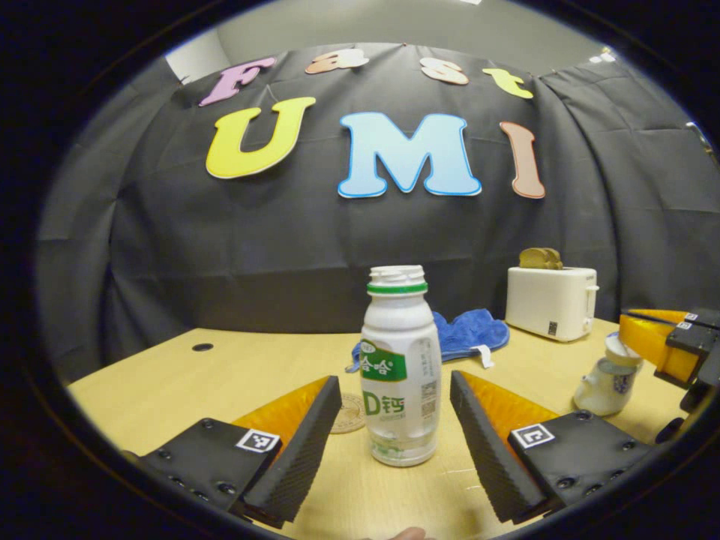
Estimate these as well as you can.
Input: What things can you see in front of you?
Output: I can see a plastic bottle, a toaster with bread, a blue cloth, a small white container, a round mat, a table, gripper jaws and colourful letters on a black curtain.
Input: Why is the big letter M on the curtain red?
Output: The big letter M isn't red; it's light blue.
Input: what is distance of the point at (321, 313) to the camera
Output: 61.3 cm
Input: From the camera, how far is the point at (382, 168)?
Output: 56.9 cm
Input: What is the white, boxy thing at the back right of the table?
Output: It's a toaster with slices of bread sticking out of the top.
Input: I want to know how far the coaster seen at (348, 414) is from the point at (382, 168).
Output: 60.4 cm
